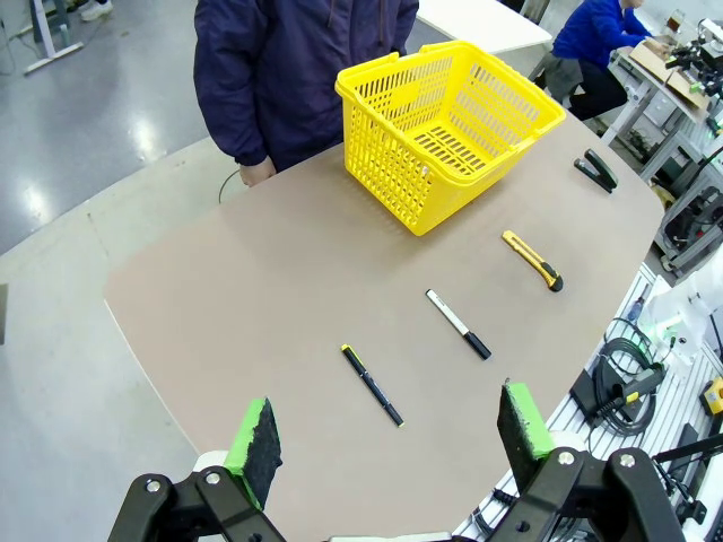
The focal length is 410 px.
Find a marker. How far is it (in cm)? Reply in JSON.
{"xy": [460, 323], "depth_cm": 59.8}
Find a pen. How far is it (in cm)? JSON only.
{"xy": [373, 385], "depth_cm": 52.7}
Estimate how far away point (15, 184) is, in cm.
154.8
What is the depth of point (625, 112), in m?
1.87
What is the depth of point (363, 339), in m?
0.56
